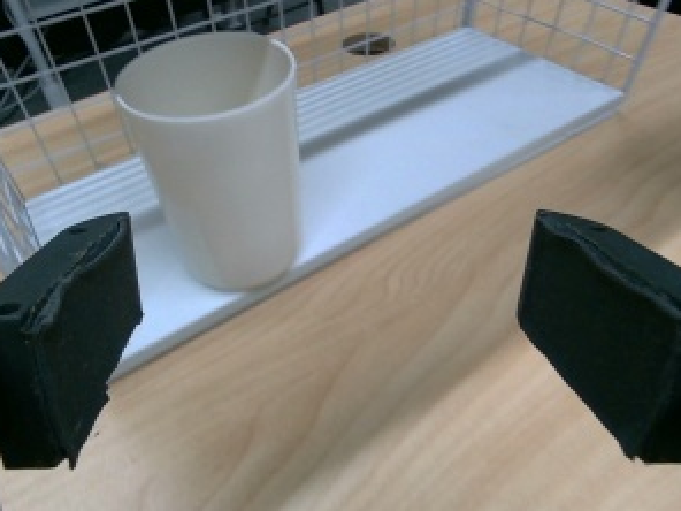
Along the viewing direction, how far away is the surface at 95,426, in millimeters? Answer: Looks like 215 mm.
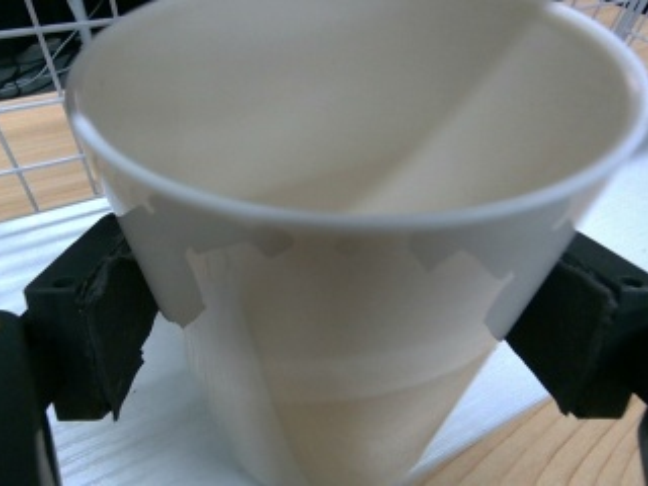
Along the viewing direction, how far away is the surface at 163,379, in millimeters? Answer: Looks like 137 mm.
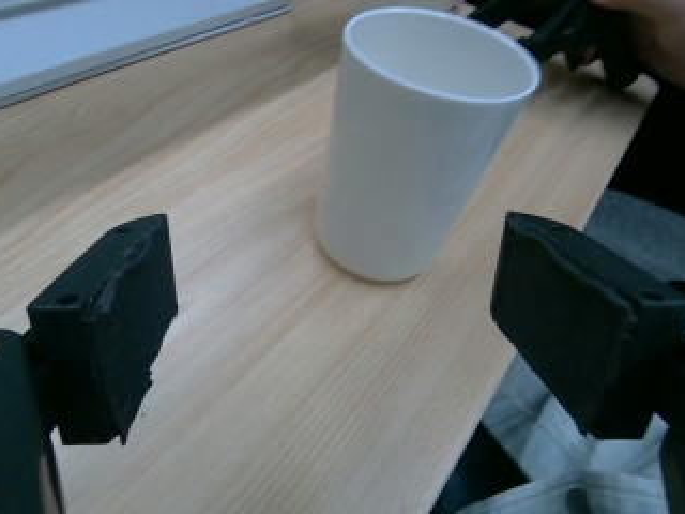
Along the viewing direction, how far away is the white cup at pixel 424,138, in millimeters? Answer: Looks like 166 mm.
